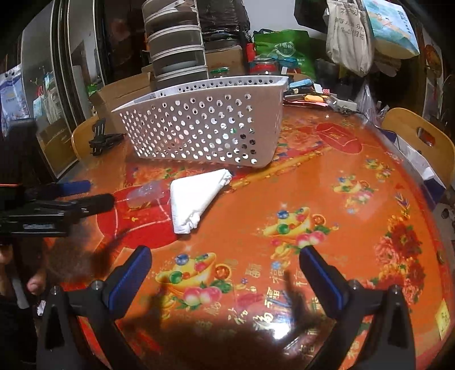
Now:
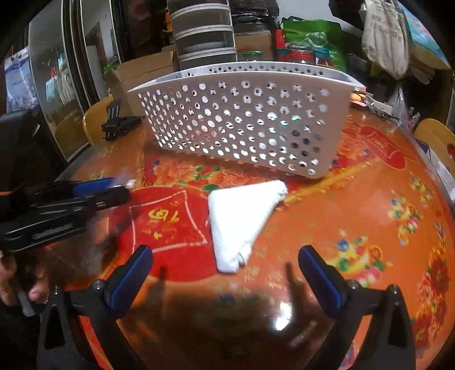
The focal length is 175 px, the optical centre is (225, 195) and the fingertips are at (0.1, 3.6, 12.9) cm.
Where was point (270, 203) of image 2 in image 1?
[216, 185]
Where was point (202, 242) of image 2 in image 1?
[166, 220]
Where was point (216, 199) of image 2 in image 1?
[174, 184]
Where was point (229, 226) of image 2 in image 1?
[182, 201]
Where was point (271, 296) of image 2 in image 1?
[217, 252]
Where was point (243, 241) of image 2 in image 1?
[192, 210]
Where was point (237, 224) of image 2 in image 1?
[188, 199]
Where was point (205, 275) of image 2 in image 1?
[168, 242]
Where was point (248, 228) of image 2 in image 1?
[197, 203]
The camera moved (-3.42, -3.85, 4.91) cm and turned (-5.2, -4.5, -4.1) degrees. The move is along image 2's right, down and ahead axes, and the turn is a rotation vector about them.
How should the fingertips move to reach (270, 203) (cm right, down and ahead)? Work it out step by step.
Same point in image 1: (216, 185)
Lens distortion: small
With the camera's turn undone = (216, 185) rotated by (5.2, 4.5, 4.1) degrees = (231, 169)
Parallax in x = 231 − 270 = -39 px
Pixels from centre = 231 − 225 = 6 px
Depth = (focal length × move right − pixels from centre × move ahead) ÷ parallax = (175 × (-3.42) − 6 × 4.91) ÷ (-39) = (-598.5 − 29.46) ÷ (-39) = -627.96 ÷ (-39) = 16.1 cm
Right of the camera ≈ 4.3 cm
Down from the camera ≈ 0.7 cm
From the fingertips = (right, down, depth) − fingertips = (4.3, 0.7, 16.1) − (0.1, 3.6, 12.9) = (4.2, -2.9, 3.2) cm
Between the fingers? no
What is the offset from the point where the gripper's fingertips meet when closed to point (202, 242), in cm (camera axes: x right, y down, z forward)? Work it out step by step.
Same point in image 1: (166, 220)
Lens distortion: small
With the camera's turn undone = (166, 220) rotated by (5.2, 4.5, 4.1) degrees = (180, 200)
Parallax in y = 200 − 242 = -42 px
Pixels from centre = 200 − 195 = 5 px
Depth = (focal length × move down − pixels from centre × move ahead) ÷ parallax = (175 × (-3.85) − 5 × 4.91) ÷ (-42) = (-673.75 − 24.55) ÷ (-42) = -698.3 ÷ (-42) = 16.6 cm
Right of the camera = (x − centre x) × depth ÷ focal length = (202 − 225) × 16.6 ÷ 175 = -2.2 cm
Down from the camera = (y − centre y) × depth ÷ focal length = (242 − 195) × 16.6 ÷ 175 = 4.5 cm
From the fingertips = (right, down, depth) − fingertips = (-2.2, 4.5, 16.6) − (0.1, 3.6, 12.9) = (-2.3, 0.9, 3.7) cm
Between the fingers? no
